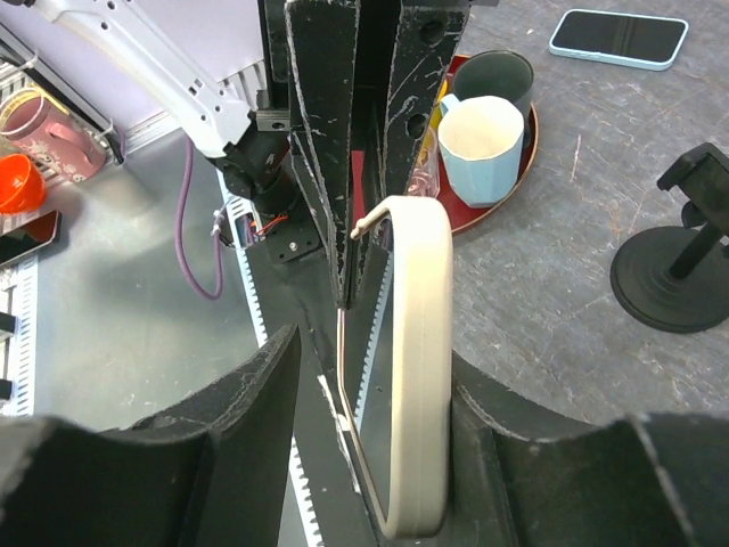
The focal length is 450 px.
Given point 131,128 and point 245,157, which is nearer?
point 245,157

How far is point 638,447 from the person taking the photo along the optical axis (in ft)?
0.113

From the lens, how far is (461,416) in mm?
81

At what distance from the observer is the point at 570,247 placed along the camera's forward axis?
0.489m

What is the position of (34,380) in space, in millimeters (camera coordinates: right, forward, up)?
(-465, 625, -150)

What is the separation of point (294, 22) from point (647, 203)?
1.607 feet

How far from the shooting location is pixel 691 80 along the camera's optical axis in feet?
1.738

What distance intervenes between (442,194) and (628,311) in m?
0.242

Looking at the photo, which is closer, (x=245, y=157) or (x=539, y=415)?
(x=539, y=415)

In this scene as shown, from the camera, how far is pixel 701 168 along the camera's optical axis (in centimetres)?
29.5

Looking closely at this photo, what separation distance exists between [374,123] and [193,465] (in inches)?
6.14

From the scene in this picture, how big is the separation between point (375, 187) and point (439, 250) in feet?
0.336

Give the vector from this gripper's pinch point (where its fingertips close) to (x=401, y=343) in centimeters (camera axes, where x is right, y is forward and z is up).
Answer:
(0.9, -6.3, 0.7)

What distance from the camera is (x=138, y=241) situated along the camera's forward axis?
0.680 m

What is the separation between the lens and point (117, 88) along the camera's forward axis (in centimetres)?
72.7

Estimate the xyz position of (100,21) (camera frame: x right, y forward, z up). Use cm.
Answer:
(-22.6, 38.1, 21.9)

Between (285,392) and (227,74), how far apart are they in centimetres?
79.4

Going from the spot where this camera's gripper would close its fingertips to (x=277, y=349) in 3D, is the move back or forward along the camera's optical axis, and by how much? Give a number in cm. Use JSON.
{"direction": "back", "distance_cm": 2.8}

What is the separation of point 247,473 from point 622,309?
46.5 cm

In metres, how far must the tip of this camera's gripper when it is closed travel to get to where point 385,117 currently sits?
0.076

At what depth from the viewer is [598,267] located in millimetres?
472

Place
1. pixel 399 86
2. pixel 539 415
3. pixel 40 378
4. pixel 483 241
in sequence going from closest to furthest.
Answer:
1. pixel 539 415
2. pixel 399 86
3. pixel 483 241
4. pixel 40 378

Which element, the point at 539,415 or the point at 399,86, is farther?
the point at 399,86

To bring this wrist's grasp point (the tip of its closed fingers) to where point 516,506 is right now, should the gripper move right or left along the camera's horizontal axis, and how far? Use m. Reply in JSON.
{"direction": "right", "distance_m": 0.022}

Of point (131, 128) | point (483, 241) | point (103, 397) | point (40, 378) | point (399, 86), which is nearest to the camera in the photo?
point (399, 86)

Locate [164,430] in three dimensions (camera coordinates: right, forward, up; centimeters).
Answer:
(-3.1, 6.9, -2.4)

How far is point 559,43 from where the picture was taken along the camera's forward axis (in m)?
0.595
